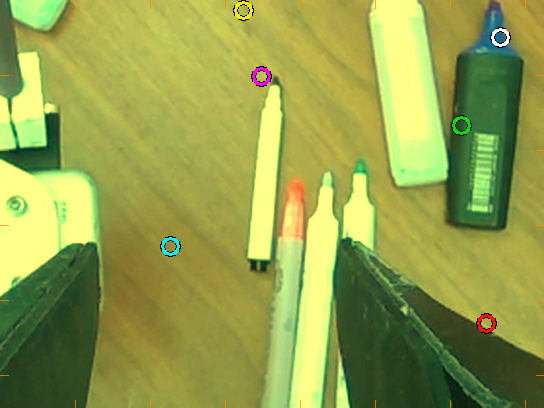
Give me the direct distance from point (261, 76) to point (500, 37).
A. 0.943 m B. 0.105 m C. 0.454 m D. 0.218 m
B. 0.105 m
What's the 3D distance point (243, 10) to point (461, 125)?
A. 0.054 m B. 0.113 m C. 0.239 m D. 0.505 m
B. 0.113 m
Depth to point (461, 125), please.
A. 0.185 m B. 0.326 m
B. 0.326 m
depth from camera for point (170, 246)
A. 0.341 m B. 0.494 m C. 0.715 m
A. 0.341 m
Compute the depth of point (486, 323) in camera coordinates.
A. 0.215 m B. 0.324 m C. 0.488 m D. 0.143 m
B. 0.324 m
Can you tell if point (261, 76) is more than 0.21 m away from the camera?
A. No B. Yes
B. Yes
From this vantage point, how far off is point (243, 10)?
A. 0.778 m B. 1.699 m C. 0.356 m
C. 0.356 m
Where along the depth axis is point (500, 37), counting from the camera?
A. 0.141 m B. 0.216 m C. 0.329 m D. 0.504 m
C. 0.329 m
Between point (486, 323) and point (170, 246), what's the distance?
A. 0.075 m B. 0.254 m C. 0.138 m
C. 0.138 m
